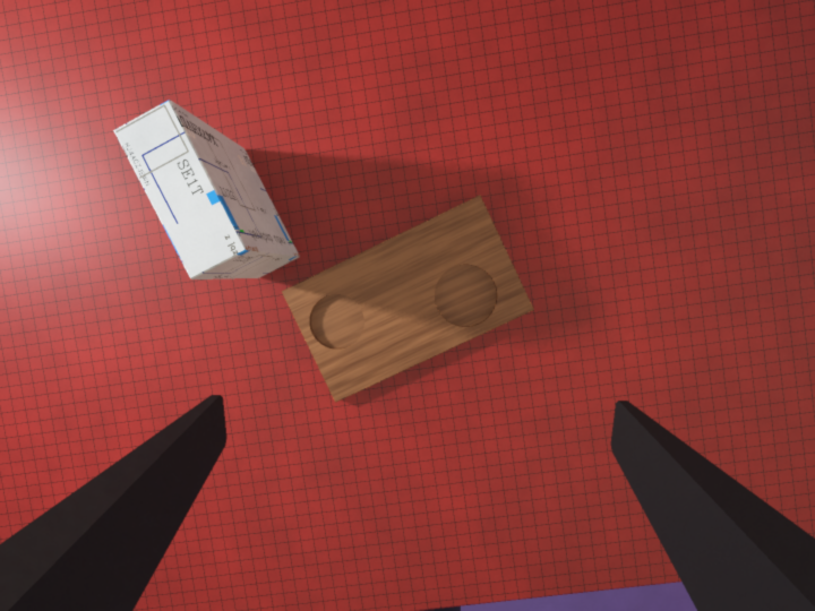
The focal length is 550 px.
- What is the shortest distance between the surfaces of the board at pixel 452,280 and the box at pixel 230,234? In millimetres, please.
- 17 mm
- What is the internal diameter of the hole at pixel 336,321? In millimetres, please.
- 38 mm
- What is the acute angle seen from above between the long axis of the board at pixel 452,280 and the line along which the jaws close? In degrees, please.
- 26 deg
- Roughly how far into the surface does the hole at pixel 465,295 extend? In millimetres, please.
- 5 mm
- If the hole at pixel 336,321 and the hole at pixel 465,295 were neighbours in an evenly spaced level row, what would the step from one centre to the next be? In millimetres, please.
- 91 mm
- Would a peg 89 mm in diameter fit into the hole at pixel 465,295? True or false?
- false
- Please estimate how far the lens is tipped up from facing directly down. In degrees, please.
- 4 deg
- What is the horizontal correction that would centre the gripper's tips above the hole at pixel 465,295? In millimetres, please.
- 32 mm
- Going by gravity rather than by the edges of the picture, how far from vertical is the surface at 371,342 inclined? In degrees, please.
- 90 deg
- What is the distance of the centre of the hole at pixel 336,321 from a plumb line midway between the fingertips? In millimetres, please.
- 64 mm
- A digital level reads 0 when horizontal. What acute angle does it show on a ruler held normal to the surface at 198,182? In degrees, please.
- 90 deg
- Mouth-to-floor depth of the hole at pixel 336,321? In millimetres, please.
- 6 mm
